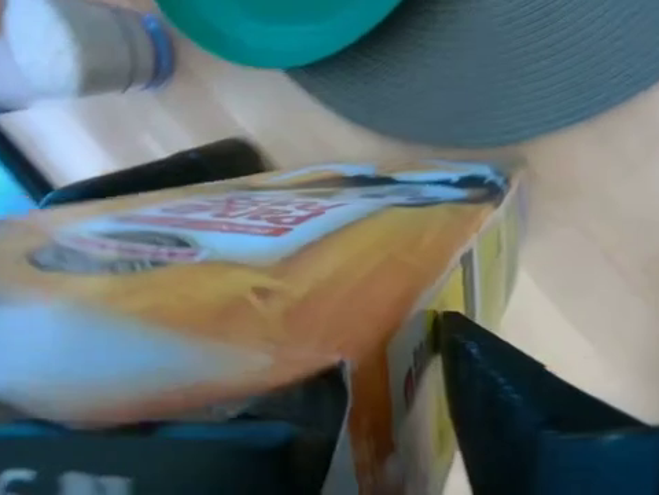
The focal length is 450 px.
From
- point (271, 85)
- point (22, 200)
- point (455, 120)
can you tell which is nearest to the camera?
point (455, 120)

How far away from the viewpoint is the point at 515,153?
285 millimetres

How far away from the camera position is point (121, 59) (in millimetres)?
351

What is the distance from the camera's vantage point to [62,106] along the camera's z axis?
478 millimetres

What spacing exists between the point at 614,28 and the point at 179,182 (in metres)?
0.28

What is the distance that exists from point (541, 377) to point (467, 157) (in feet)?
0.84

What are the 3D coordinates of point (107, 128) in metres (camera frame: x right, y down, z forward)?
(-0.220, -0.118, 0.458)

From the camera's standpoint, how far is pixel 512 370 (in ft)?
0.23

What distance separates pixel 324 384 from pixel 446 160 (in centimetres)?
26.6

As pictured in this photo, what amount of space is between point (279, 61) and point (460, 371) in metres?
0.27

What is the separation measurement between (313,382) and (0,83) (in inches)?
13.53

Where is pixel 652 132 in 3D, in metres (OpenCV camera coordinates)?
(0.190, -0.068, 0.246)

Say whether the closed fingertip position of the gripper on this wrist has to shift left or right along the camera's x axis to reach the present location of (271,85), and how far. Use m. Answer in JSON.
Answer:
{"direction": "left", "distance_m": 0.064}

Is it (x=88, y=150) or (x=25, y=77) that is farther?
(x=88, y=150)

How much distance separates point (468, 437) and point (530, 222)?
0.25 meters

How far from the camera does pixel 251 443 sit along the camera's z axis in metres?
0.04

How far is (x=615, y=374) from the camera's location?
0.30 meters

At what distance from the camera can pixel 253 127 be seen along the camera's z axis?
1.235ft

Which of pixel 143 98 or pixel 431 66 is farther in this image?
pixel 143 98

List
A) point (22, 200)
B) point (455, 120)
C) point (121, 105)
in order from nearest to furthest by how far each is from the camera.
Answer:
point (455, 120)
point (121, 105)
point (22, 200)

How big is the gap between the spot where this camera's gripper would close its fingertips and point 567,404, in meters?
0.05

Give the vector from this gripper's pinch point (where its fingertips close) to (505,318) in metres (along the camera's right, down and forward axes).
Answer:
(0.115, 0.033, 0.217)

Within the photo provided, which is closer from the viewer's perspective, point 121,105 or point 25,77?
point 25,77

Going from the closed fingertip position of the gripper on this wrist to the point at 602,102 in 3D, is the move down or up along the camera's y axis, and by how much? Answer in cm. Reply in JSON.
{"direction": "up", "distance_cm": 10.5}

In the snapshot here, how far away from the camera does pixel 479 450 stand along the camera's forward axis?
76 mm

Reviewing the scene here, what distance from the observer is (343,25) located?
0.28 meters

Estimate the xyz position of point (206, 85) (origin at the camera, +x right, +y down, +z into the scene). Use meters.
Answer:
(-0.103, -0.137, 0.386)
